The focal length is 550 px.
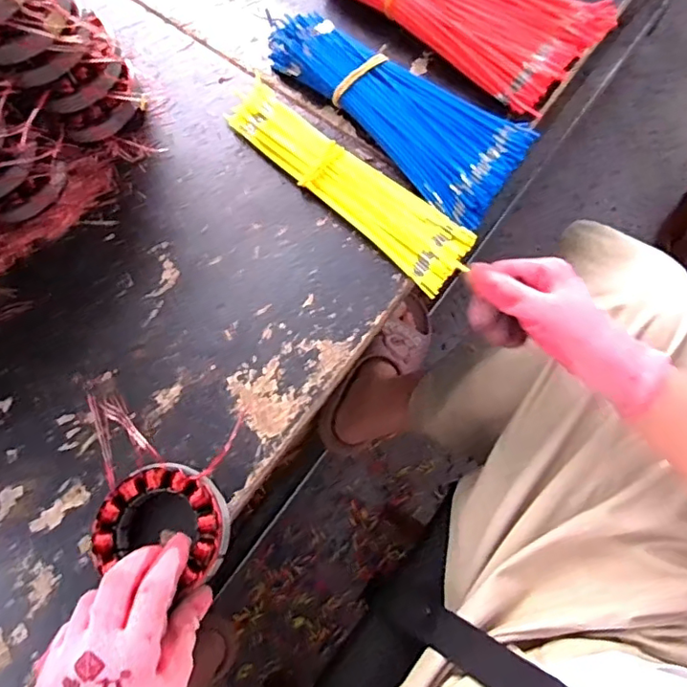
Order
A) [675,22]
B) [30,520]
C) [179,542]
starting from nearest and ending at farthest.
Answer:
[179,542] < [30,520] < [675,22]

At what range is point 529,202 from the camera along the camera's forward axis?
1052 millimetres

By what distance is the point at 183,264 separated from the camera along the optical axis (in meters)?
0.46

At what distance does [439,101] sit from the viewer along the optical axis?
0.47 metres

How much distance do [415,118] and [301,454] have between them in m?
0.48

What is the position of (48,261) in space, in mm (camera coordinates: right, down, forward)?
(-246, -68, 460)

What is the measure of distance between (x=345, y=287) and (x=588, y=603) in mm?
313

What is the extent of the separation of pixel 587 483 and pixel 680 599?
10.3 cm

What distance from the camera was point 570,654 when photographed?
40.9 cm

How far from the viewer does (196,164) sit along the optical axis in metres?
0.49

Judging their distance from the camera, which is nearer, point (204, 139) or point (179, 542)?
point (179, 542)

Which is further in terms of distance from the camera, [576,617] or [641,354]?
[576,617]

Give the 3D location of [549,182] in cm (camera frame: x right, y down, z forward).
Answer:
(39.4, -30.8, 105.4)

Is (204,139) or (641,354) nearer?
(641,354)

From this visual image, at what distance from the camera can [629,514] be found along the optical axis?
1.383 ft

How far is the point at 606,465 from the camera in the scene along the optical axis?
44.9cm

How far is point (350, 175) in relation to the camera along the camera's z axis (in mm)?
460

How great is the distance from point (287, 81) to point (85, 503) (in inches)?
15.45

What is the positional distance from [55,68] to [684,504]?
0.59 meters

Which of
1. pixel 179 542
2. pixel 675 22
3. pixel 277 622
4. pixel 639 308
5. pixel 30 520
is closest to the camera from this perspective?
pixel 179 542

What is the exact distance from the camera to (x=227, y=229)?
46.9 cm

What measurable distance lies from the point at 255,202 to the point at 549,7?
0.978 feet

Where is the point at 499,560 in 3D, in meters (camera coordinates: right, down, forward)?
(0.131, 0.181, 0.462)
